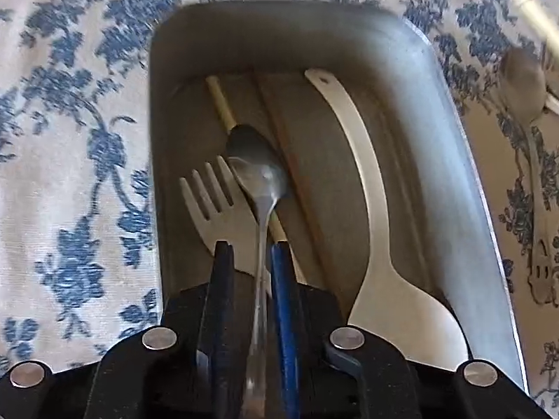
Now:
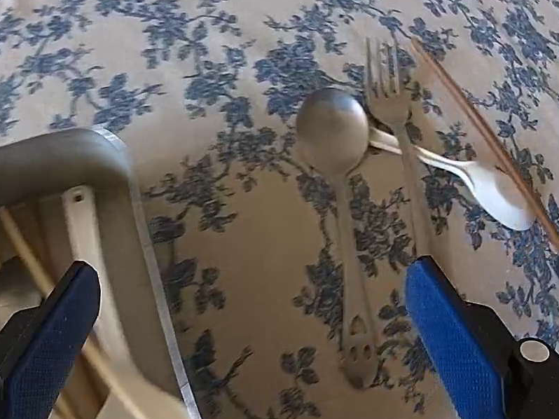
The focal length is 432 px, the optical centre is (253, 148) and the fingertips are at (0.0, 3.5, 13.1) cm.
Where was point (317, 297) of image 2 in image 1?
[514, 218]
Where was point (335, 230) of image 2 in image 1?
[526, 166]
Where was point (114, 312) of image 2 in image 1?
[383, 192]
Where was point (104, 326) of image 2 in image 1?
[375, 208]
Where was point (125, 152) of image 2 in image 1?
[425, 42]
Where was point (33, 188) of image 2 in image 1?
[273, 59]
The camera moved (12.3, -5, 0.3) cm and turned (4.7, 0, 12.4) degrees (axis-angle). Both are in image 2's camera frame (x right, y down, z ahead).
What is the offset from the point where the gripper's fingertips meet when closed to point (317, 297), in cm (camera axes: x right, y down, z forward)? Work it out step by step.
Same point in image 1: (514, 218)
Lens distortion: too large to triangulate
Depth by eye ~ 20.4 cm
Right of the camera ~ 3.2 cm
Down from the camera ~ 7.4 cm
From the fingertips = (right, down, depth) - fingertips = (3.2, 7.4, 20.4) - (0.0, 3.5, 13.1) = (3.2, 3.9, 7.3) cm
Would the fingertips close on that exact spot? no
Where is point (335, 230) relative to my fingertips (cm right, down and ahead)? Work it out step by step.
Same point in image 1: (526, 166)
Lens distortion: too large to triangulate
Depth by eye ~ 22.3 cm
Right of the camera ~ 4.4 cm
Down from the camera ~ 4.4 cm
From the fingertips = (right, down, depth) - fingertips = (4.4, 4.4, 22.3) - (0.0, 3.5, 13.1) = (4.4, 0.9, 9.2) cm
Would the fingertips close on that exact spot? no
